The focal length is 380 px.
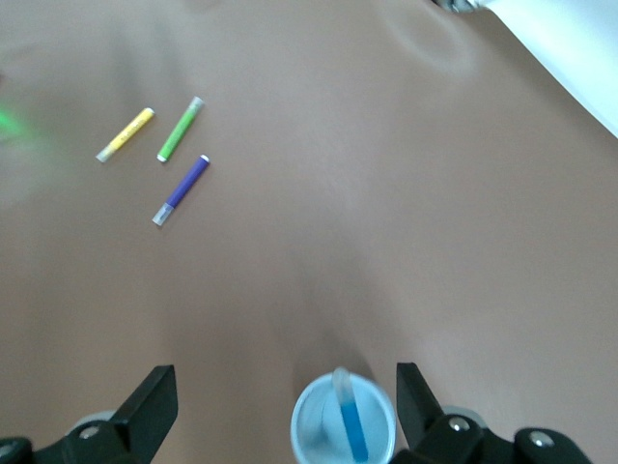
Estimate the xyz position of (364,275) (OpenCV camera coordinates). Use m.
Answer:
(0.066, 0.051, 0.461)

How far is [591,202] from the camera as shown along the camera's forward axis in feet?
1.369

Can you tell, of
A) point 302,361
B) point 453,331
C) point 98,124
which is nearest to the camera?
point 453,331

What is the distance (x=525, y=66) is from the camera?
508 mm

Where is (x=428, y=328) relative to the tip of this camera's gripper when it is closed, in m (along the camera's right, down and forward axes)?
(0.142, 0.046, 0.253)

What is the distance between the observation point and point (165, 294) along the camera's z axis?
532 mm

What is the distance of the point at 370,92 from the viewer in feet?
1.862

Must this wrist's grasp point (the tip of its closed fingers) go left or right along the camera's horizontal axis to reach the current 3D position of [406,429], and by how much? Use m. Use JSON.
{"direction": "right", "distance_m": 0.044}

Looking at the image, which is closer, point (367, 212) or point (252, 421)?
point (252, 421)

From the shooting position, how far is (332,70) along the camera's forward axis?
0.607 m

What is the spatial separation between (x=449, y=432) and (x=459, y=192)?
40.9 cm

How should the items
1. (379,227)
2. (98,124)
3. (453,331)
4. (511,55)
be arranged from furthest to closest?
(98,124) → (511,55) → (379,227) → (453,331)

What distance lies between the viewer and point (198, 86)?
0.687 metres

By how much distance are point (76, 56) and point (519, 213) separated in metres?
0.968

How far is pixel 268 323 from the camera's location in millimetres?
471

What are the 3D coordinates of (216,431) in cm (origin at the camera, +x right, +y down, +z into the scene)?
(-11.2, 23.4, 43.9)

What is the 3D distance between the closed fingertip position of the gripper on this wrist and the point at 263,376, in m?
0.310

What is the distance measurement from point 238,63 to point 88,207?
0.370m

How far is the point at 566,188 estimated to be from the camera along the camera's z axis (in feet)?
1.415

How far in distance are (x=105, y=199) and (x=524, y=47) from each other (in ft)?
2.285

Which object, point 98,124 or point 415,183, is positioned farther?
point 98,124

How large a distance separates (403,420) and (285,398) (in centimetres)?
32.3

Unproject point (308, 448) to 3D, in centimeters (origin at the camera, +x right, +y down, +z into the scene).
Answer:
(-0.3, 19.6, 34.0)

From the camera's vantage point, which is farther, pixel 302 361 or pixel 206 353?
pixel 206 353

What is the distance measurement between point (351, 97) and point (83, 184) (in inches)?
19.74

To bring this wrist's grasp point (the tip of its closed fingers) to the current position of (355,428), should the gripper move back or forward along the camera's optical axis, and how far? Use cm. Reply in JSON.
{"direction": "forward", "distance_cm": 18.6}

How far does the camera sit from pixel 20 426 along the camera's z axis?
51.7 centimetres
